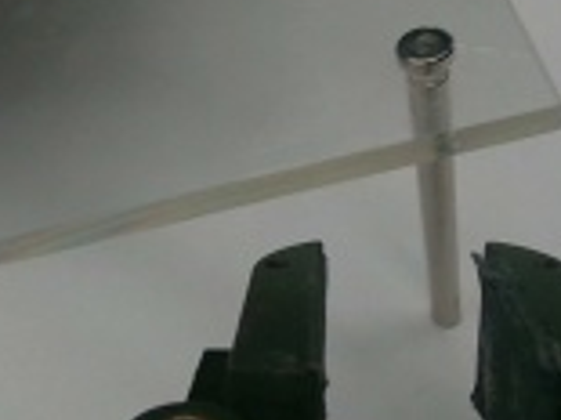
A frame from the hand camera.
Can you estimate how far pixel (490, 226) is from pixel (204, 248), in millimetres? 63 millimetres
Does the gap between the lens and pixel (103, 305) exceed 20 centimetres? no
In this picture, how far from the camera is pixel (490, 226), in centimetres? 17.3 centimetres
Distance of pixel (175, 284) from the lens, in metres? 0.165 metres
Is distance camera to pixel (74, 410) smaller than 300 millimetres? yes
